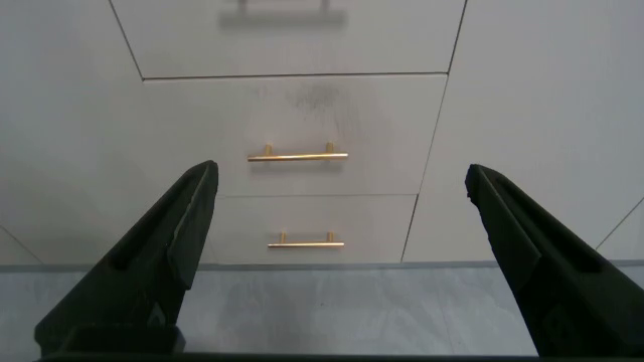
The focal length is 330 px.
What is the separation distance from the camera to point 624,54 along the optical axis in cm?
40.4

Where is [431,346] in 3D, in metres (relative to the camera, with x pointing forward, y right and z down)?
(0.644, 0.219, 0.328)

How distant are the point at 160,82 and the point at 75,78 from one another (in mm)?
108

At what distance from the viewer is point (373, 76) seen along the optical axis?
42.3 centimetres

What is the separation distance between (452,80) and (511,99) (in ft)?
0.31

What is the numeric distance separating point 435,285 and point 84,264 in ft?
2.62

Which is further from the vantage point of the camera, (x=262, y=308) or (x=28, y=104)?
(x=262, y=308)

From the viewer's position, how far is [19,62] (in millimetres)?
406

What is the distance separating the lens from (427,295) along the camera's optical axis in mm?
708

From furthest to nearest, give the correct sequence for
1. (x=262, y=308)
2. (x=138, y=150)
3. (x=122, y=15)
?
1. (x=262, y=308)
2. (x=138, y=150)
3. (x=122, y=15)

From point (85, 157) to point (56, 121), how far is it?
69 mm

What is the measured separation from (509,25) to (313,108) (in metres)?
0.25

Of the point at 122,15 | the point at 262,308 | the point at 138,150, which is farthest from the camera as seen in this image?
the point at 262,308

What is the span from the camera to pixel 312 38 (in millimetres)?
388

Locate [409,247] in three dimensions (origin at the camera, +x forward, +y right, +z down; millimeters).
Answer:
(708, 191, 147)

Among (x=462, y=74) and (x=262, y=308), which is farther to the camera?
(x=262, y=308)

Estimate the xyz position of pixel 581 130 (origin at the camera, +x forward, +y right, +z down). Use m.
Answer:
(0.486, 0.389, -0.074)

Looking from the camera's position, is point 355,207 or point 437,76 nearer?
point 437,76

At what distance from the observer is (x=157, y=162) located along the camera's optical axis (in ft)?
1.72

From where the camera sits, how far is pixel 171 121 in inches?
18.47

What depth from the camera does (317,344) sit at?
25.71 inches

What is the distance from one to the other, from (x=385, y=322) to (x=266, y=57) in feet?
1.83

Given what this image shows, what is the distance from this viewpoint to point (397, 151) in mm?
511
